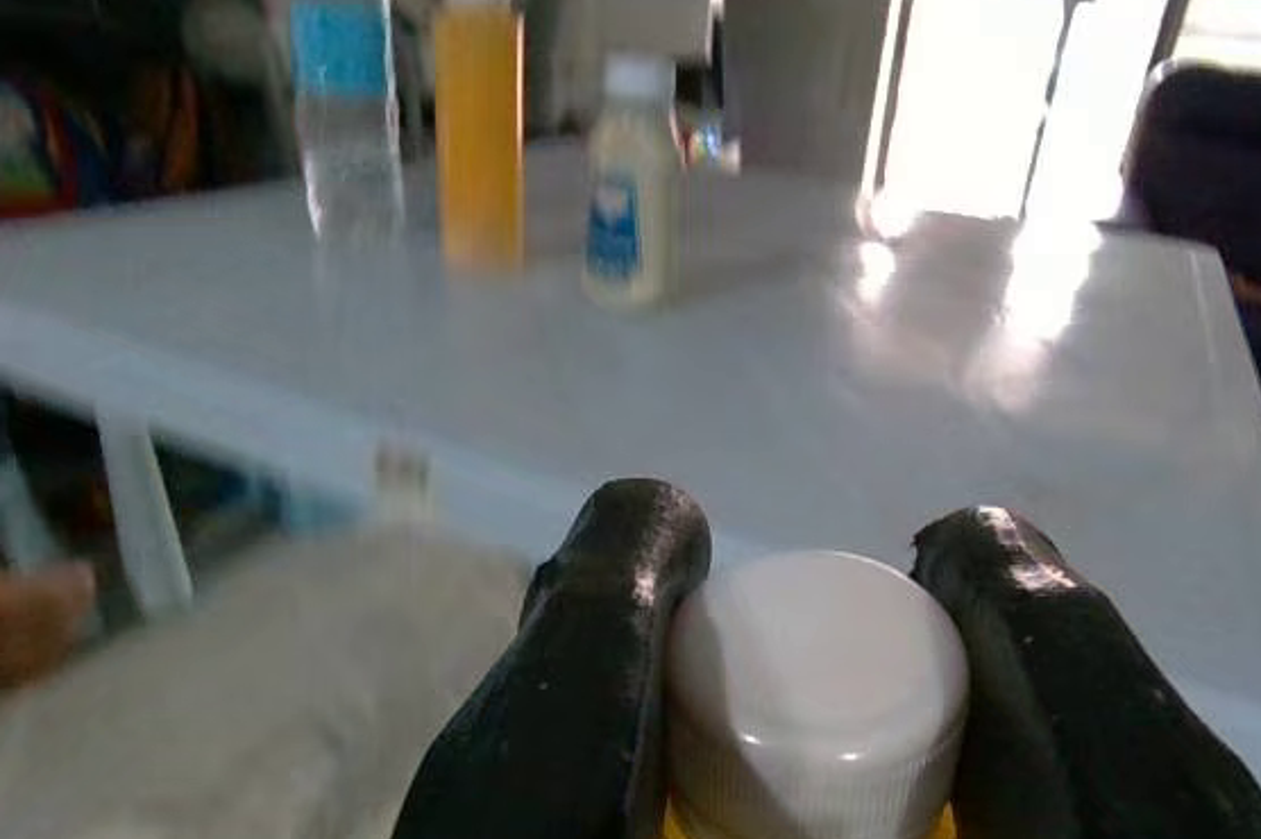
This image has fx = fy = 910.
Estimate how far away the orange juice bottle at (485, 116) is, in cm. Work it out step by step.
Real size ≈ 5.0 cm
Edges: (436, 117), (520, 116)
Size in pixels = √((520 - 436)² + (117 - 116)²) = 84 px
Depth = focal length × real size / size in pixels = 910 × 5.0 / 84 = 54.2 cm
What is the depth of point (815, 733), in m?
0.072
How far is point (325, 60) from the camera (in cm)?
55.5
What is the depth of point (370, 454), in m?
0.404
